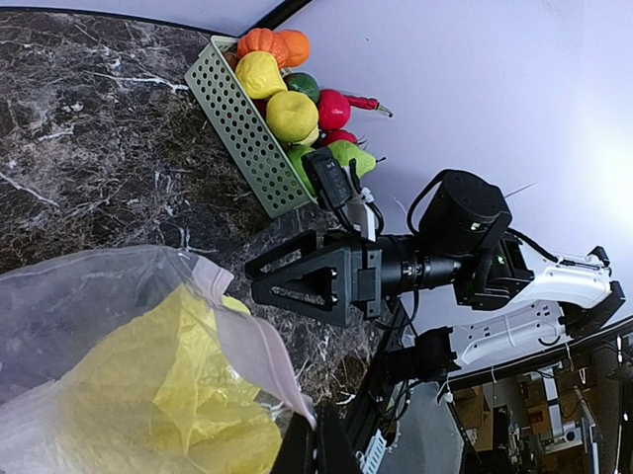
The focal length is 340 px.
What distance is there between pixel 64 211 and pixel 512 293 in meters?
0.450

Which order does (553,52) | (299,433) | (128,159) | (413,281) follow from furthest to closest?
(553,52) > (128,159) > (413,281) > (299,433)

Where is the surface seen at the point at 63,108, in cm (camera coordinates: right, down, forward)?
(-26.4, -14.1, 28.2)

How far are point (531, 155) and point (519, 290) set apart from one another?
1.338ft

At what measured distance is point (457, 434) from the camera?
2.669 feet

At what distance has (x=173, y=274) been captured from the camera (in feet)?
0.962

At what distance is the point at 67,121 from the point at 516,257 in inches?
19.80

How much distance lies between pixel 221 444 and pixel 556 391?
0.837 m

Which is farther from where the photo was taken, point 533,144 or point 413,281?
point 533,144

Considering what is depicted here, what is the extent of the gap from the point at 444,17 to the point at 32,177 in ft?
2.386

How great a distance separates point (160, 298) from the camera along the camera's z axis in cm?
27.3

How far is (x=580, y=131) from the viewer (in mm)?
502

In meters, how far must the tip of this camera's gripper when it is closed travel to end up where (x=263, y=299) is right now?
0.173

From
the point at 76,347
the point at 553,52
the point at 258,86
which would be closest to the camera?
the point at 76,347

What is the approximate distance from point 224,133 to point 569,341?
870mm

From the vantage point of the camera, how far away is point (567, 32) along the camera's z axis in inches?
17.51

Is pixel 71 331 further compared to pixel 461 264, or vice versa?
pixel 461 264

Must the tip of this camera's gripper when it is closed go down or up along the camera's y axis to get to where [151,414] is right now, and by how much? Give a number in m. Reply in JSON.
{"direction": "down", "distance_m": 0.082}

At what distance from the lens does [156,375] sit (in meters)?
0.235

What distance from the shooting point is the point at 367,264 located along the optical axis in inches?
10.25

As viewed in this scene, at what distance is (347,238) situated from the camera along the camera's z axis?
0.907 ft

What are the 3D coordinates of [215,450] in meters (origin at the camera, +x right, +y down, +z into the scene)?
(-0.074, 0.168, 0.226)

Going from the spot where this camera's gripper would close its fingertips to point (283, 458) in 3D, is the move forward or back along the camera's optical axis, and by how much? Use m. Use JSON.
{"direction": "back", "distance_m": 0.029}

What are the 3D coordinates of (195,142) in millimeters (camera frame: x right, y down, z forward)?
(-155, -131, 436)

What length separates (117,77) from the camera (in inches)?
14.01

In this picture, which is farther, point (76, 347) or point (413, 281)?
point (413, 281)

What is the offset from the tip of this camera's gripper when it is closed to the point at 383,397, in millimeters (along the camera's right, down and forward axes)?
(131, 228, 455)
